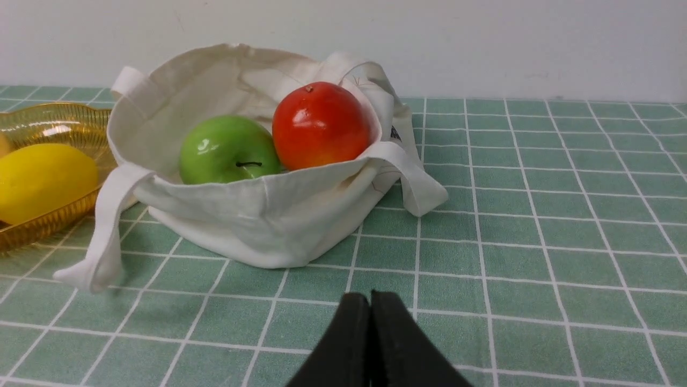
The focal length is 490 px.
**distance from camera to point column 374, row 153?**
approximately 34.2 cm

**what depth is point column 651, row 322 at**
approximately 32.9 cm

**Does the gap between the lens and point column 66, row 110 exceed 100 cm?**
no

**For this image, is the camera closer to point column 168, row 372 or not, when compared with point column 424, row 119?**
yes

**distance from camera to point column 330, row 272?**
approximately 35.9 cm

